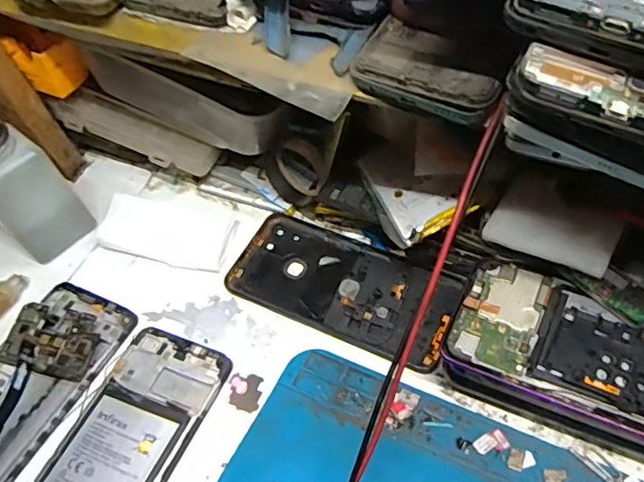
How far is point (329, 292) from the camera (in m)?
0.379
